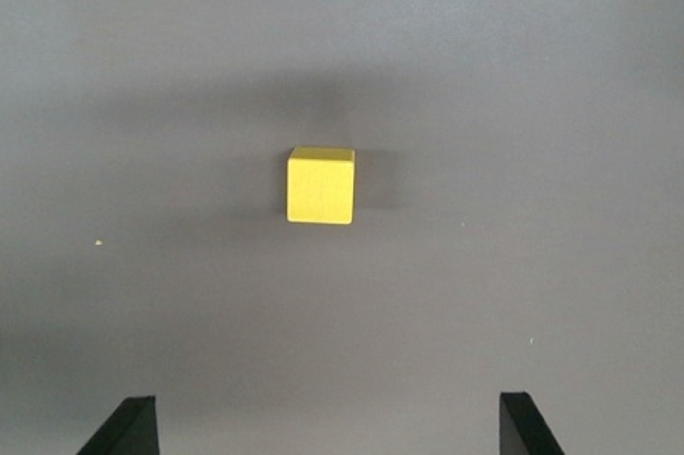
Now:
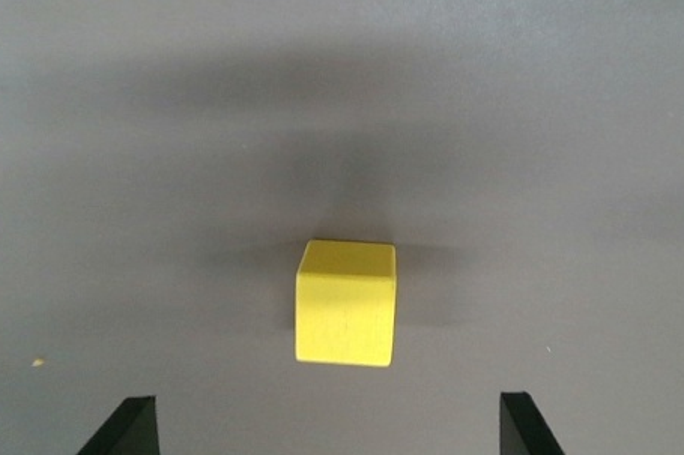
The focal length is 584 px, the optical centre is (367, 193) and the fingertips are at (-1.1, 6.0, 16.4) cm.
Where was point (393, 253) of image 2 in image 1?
[353, 153]
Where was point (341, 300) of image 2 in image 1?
[318, 177]
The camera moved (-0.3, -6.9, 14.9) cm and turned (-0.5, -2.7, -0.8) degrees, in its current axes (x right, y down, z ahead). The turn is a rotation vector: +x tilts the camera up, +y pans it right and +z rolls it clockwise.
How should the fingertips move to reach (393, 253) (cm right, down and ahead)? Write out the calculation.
Same point in image 1: (353, 153)
Lens distortion: small
With the camera's turn undone = (353, 153) rotated by (0.5, 2.7, 0.8) degrees = (381, 148)
Parallax in y = 148 - 253 = -105 px
Pixels from centre = 148 - 193 = -45 px
Depth = (focal length · move down - pixels from centre · move ahead) / parallax = (584 · (-6.9) - (-45) · 14.9) / (-105) = (-4029.6 - (-670.5)) / (-105) = -3359.1 / (-105) = 32.0 cm
Right of the camera = (x - centre x) · depth / focal length = (393 - 367) · 32.0 / 584 = 1.4 cm
Down from the camera = (y - centre y) · depth / focal length = (253 - 193) · 32.0 / 584 = 3.3 cm
Offset = (right, down, depth) - fingertips = (1.4, 3.3, 32.0) - (-1.1, 6.0, 16.4) = (2.5, -2.7, 15.6) cm
Between the fingers? no
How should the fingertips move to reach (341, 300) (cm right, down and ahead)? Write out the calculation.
Same point in image 1: (318, 177)
Lens distortion: small
With the camera's turn undone = (318, 177) rotated by (0.5, 2.7, 0.8) degrees = (346, 171)
Parallax in y = 171 - 300 = -129 px
Pixels from centre = 171 - 193 = -22 px
Depth = (focal length · move down - pixels from centre · move ahead) / parallax = (584 · (-6.9) - (-22) · 14.9) / (-129) = (-4029.6 - (-327.8)) / (-129) = -3701.8 / (-129) = 28.7 cm
Right of the camera = (x - centre x) · depth / focal length = (341 - 367) · 28.7 / 584 = -1.3 cm
Down from the camera = (y - centre y) · depth / focal length = (300 - 193) · 28.7 / 584 = 5.3 cm
Offset = (right, down, depth) - fingertips = (-1.3, 5.3, 28.7) - (-1.1, 6.0, 16.4) = (-0.2, -0.7, 12.3) cm
Between the fingers? no
